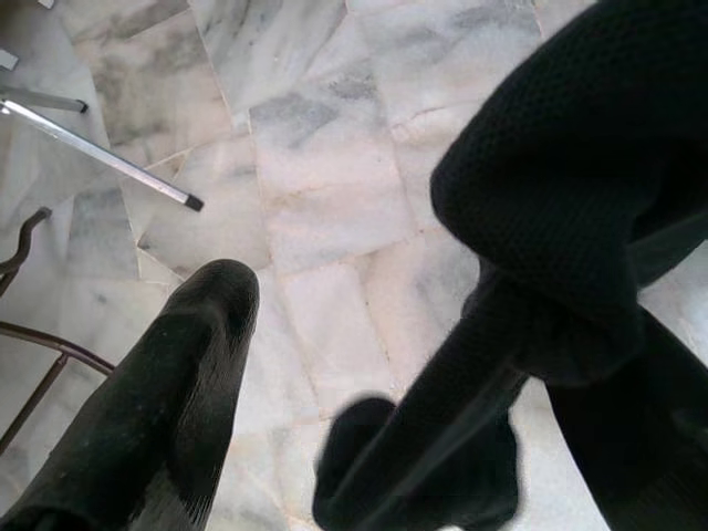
the spot at (89, 308) depth from viewpoint	37.8 inches
the spot at (291, 101) z distance from camera	33.7 inches
measured depth of the spot at (412, 63)	30.8 inches
greater camera distance (the spot at (290, 183), the spot at (51, 227))	the spot at (51, 227)
the spot at (361, 123) z distance from camera	31.5 inches
the spot at (405, 270) distance from lens	28.8 inches
